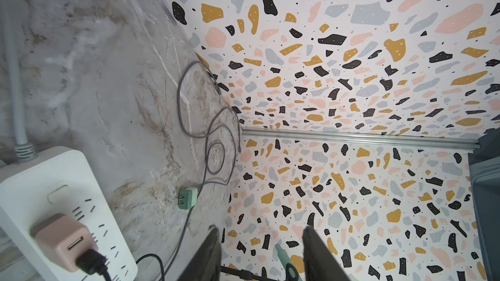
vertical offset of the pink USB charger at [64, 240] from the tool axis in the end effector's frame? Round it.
Move the gripper 0.07 metres down.
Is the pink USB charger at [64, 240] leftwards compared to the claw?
yep
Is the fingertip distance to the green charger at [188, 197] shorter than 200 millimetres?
nope
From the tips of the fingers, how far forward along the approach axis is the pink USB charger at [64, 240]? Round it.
Close to 0.05 metres.
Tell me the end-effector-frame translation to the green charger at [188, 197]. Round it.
Go 0.17 metres left, 0.24 metres down and 0.27 metres forward.
